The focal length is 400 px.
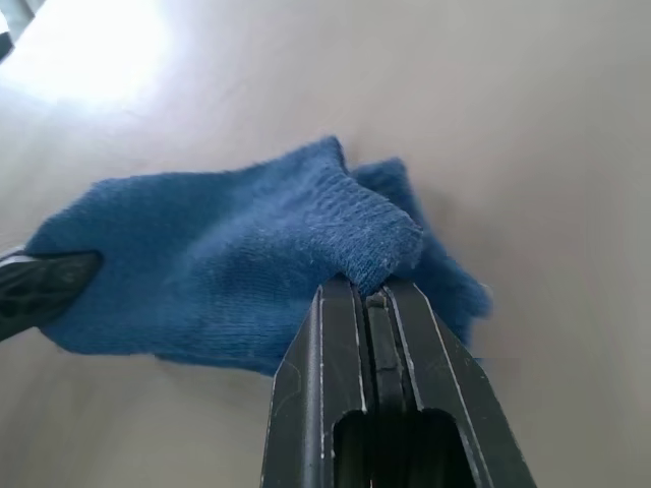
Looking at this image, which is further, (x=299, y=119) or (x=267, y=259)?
(x=299, y=119)

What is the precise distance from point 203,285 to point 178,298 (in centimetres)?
1.4

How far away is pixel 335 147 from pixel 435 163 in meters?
0.06

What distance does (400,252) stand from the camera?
0.09 metres

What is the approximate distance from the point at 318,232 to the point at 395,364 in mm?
48

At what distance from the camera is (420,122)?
0.18m

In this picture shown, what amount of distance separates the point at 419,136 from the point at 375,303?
12.0 centimetres

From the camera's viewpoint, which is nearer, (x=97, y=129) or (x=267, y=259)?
(x=267, y=259)

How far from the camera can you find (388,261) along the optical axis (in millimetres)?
88

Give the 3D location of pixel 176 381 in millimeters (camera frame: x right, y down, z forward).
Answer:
(-68, 65, 188)

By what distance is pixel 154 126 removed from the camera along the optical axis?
0.28 m

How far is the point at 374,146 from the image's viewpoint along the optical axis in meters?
0.19

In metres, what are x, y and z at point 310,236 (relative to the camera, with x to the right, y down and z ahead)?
(-0.002, -0.002, 0.108)

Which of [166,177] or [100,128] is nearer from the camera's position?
[166,177]

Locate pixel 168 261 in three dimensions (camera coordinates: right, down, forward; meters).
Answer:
(-0.060, 0.007, 0.159)

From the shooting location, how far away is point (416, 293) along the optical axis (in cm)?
8.1

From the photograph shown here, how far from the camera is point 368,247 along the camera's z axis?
9.2cm

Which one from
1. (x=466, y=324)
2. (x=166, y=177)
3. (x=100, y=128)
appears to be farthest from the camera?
(x=100, y=128)

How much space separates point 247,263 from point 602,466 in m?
0.12

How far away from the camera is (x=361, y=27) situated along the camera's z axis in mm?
223

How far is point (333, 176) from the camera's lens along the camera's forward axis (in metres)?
0.12

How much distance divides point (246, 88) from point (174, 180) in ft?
0.36

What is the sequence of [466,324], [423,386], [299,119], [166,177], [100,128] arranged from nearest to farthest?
[423,386], [466,324], [166,177], [299,119], [100,128]
